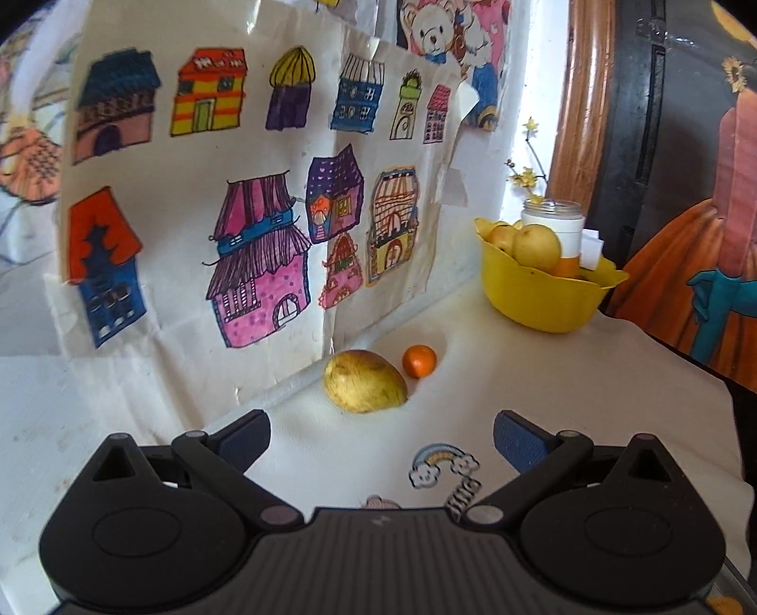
In this image, is the small orange tangerine narrower than 2 cm? Reply YES or NO.
NO
checking depth order, the yellow bowl or the yellow-green mango nearer the camera?
the yellow-green mango
Give me the range from the camera to the small orange tangerine. Answer in cm.
about 32.3 cm
